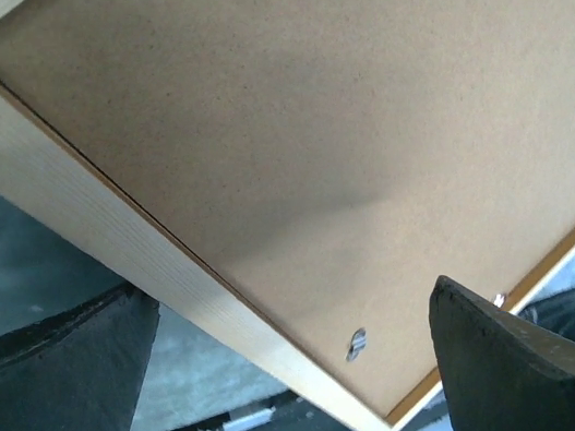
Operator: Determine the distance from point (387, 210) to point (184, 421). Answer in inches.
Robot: roughly 5.0 in
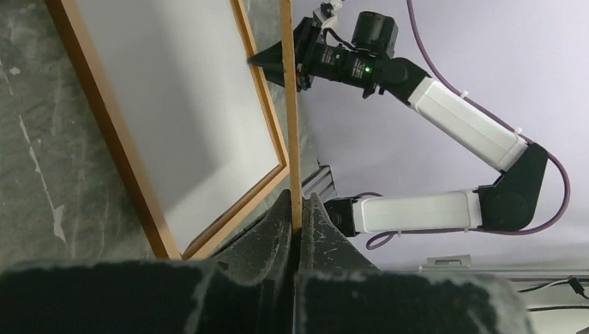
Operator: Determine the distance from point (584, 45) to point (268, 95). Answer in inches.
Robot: roughly 23.8 in
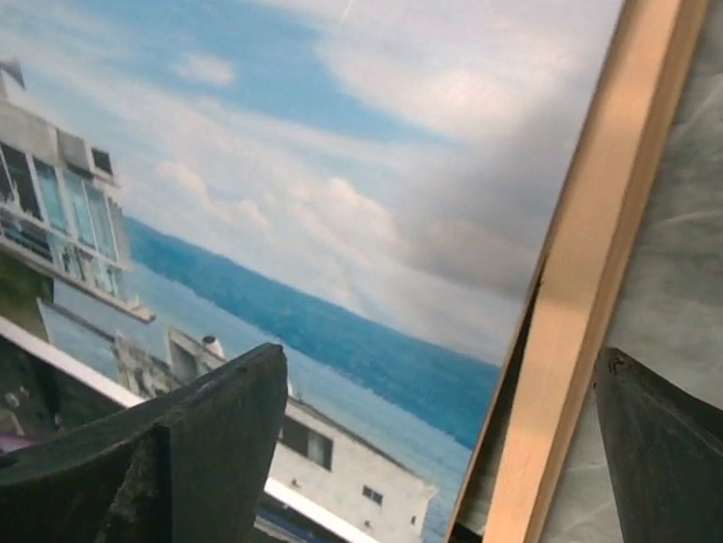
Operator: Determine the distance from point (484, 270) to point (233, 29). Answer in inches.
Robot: roughly 4.1 in
